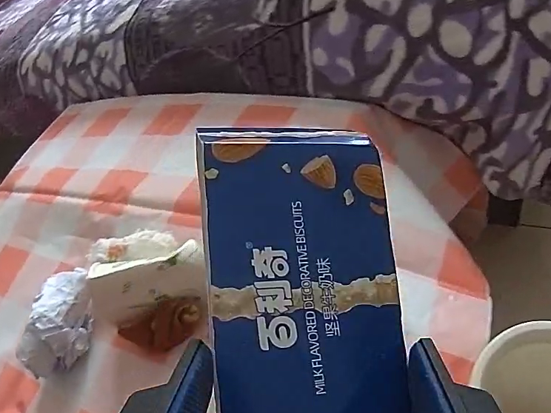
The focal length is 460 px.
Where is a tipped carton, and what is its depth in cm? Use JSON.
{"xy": [147, 277], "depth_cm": 27.2}
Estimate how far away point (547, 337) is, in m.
0.250
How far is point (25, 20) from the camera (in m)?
0.751
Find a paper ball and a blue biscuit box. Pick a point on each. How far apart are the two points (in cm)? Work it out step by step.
Paper ball: at (58, 328), depth ≈ 29.5 cm
Blue biscuit box: at (305, 294), depth ≈ 11.2 cm
Gap in the image plane ≈ 19.3 cm
Depth gap = 29.5 − 11.2 = 18.3 cm
Straight-line distance = √(gap in the image plane² + depth gap²) = √(19.3² + 18.3²) = 26.6 cm
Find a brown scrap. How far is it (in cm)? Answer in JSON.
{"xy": [161, 325], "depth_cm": 29.7}
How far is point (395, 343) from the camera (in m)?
0.116
